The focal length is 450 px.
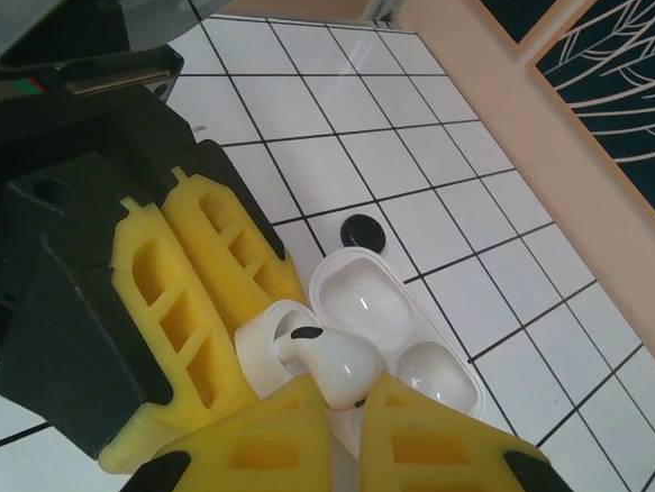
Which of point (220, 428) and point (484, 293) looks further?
point (484, 293)

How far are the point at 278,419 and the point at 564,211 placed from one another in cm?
67.3

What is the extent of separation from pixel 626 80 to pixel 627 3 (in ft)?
0.290

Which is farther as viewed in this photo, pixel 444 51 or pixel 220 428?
pixel 444 51

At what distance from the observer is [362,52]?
0.659 m

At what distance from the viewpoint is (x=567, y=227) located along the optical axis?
64.1cm

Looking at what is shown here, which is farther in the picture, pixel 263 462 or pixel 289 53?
pixel 289 53

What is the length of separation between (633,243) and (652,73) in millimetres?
213

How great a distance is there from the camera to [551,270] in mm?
582

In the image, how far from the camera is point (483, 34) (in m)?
0.675

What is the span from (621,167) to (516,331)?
0.901 ft

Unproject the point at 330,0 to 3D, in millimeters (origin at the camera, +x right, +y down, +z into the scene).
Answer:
(6, -405, 724)

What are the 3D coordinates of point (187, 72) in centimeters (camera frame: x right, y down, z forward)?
(-15.3, -18.9, 48.3)

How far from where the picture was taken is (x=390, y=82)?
0.649 m

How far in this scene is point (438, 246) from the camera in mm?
513

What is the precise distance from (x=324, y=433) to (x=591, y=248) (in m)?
0.670

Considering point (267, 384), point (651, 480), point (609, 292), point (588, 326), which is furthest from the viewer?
point (609, 292)

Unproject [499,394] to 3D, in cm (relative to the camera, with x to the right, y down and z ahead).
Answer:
(17.2, 14.9, 44.0)

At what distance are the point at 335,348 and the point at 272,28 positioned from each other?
594mm

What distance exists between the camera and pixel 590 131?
1.931 feet

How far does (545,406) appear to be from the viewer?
45.9 centimetres

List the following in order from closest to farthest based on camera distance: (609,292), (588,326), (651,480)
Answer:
(651,480) < (588,326) < (609,292)

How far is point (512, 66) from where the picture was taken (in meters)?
0.651
